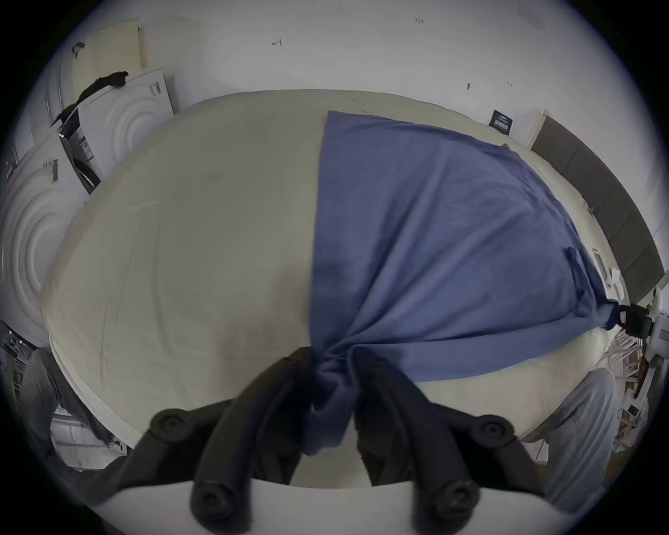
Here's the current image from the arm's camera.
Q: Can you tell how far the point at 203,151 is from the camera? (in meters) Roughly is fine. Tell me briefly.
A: It's 0.28 metres away.
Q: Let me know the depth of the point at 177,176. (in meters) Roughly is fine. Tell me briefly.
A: I'd say 0.24 metres.
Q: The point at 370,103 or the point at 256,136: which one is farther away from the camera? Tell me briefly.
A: The point at 370,103, by depth.
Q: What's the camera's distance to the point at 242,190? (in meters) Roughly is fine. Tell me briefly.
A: The depth is 0.21 metres.
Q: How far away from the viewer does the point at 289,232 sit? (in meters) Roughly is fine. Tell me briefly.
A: 0.19 metres, roughly.
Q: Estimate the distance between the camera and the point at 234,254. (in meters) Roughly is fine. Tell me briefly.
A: Estimated at 0.17 metres.
